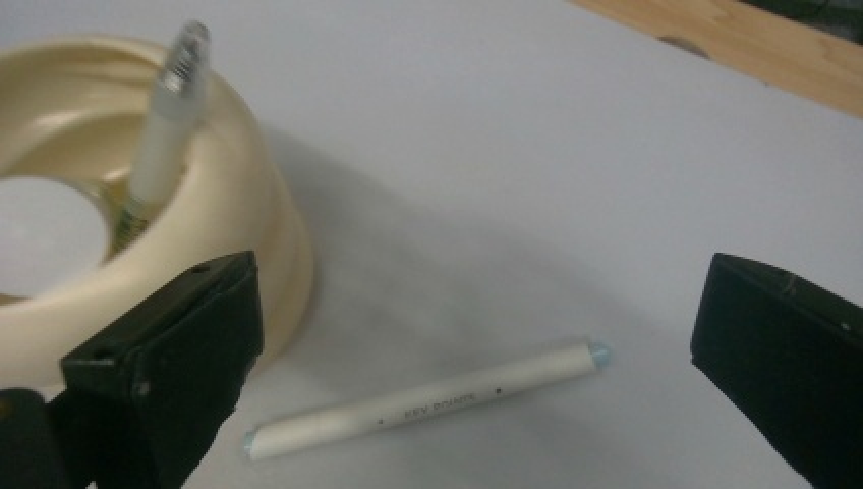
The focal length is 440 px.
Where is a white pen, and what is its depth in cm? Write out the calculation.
Pixel: (342, 422)
Edges: (244, 447), (609, 353)
Size in pixels = sqrt((609 - 244)**2 + (447 - 353)**2) = 377 px
Real size ~ 14.9 cm
Distance from the camera = focal length * real size / size in pixels = 440 * 14.9 / 377 = 17.4 cm
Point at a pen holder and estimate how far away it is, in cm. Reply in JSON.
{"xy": [76, 80], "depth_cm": 13.5}
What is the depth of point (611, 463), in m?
0.174
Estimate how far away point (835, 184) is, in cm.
23.2
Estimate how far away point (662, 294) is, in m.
0.204
